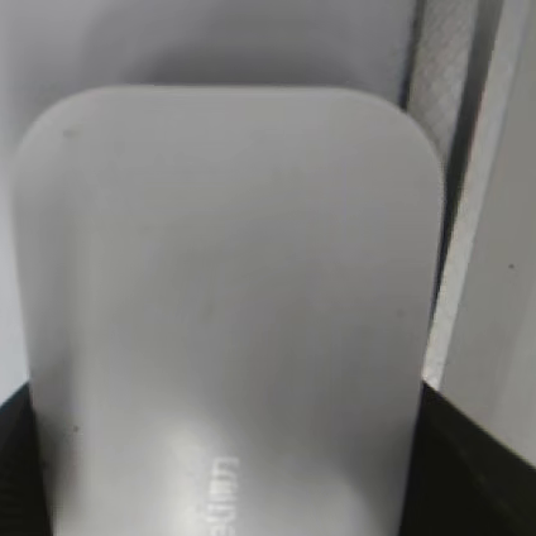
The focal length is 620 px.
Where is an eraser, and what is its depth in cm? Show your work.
Position in the image: (225, 280)
Endpoints: (28, 346), (425, 346)
Size in pixels = 425 - 28 = 397 px
Physical size ≈ 6.1 cm
Depth = focal length * physical size / size in pixels = 620 * 6.1 / 397 = 9.5 cm
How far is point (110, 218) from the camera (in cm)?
8.9
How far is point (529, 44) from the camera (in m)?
0.12
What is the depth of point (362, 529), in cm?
10.4
